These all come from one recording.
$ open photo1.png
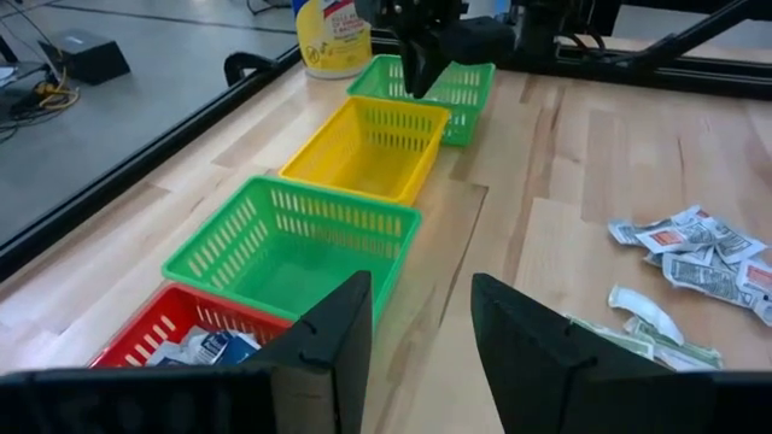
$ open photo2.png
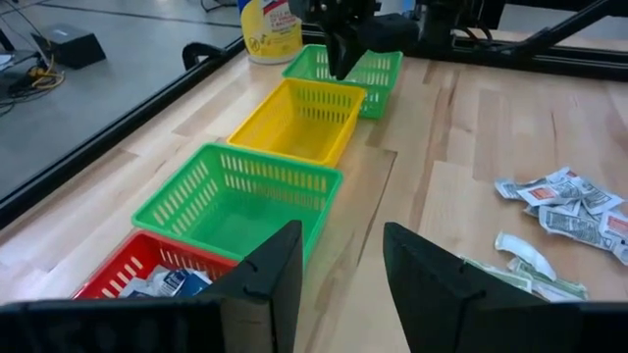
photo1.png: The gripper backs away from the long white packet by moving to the left.
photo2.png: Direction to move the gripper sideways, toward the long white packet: right.
